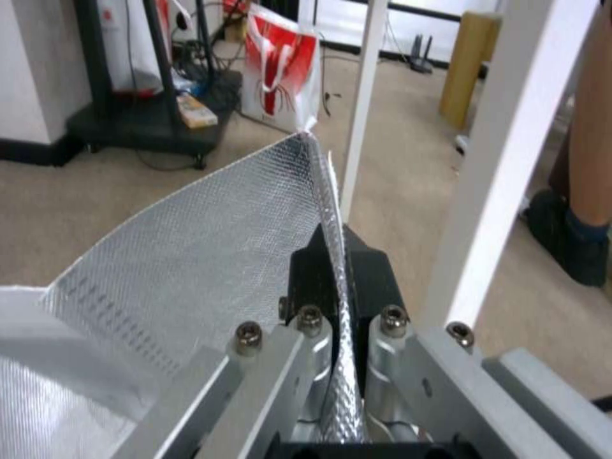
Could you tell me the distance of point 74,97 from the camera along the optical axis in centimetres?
93.5

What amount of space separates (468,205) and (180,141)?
2.876ft

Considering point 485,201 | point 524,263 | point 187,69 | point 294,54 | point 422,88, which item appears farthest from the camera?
point 422,88

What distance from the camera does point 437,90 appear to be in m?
2.278

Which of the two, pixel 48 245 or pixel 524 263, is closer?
pixel 48 245

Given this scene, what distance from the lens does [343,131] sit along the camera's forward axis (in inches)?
55.47

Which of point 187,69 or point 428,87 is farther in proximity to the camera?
point 428,87

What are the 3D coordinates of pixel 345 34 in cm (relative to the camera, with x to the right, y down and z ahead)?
(35.4, -132.3, 271.9)

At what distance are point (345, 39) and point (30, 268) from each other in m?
2.671

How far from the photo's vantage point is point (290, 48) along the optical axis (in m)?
1.150

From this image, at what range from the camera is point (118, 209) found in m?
0.796

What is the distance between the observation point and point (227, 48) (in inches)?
84.84

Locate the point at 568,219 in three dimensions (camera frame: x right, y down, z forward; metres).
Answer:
(0.719, -0.029, 0.835)

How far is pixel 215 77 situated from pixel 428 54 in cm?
221.1

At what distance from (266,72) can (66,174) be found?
706 millimetres

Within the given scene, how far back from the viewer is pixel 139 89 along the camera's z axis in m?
1.063

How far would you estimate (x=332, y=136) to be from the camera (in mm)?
1339

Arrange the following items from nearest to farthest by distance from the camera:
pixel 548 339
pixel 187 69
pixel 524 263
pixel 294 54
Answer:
pixel 548 339
pixel 524 263
pixel 294 54
pixel 187 69

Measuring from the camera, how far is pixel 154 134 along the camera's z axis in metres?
0.933

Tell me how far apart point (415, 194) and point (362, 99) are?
0.447 metres

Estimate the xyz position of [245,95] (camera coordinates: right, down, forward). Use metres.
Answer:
(-0.254, -0.432, 1.292)

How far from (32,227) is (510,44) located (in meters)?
0.921

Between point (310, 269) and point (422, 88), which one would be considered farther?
point (422, 88)
